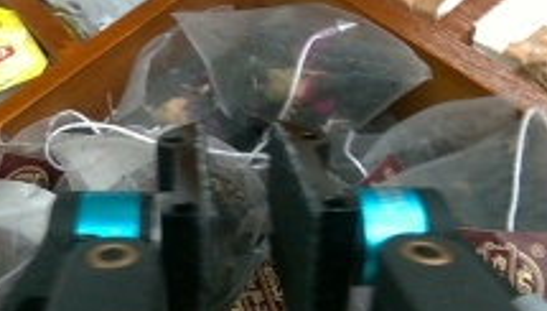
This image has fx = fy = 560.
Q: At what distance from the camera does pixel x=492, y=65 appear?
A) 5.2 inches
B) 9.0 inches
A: A
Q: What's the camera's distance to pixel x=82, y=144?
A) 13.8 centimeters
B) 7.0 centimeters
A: A
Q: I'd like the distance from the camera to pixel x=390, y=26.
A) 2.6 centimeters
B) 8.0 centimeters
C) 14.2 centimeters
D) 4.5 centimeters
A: C
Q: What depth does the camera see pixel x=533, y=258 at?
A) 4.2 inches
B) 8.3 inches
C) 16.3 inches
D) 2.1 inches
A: A
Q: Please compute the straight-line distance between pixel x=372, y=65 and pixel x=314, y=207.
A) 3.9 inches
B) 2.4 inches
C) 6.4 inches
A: B
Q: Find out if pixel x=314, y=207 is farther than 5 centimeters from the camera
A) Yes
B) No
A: A
